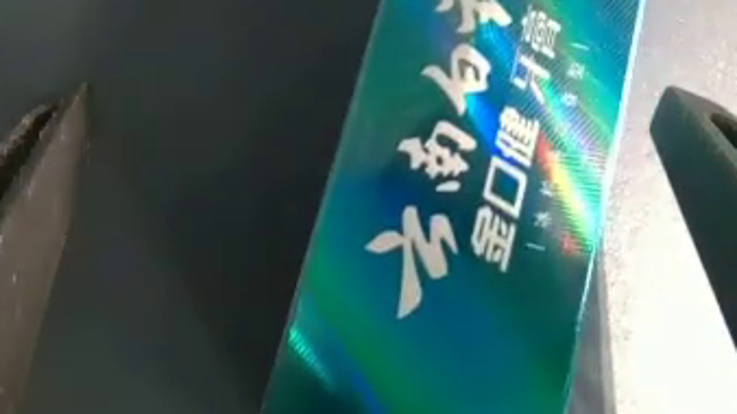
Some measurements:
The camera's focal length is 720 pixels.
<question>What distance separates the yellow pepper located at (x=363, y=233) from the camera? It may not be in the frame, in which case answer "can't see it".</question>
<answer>can't see it</answer>
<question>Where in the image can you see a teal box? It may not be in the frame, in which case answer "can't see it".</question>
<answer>(x=493, y=184)</answer>
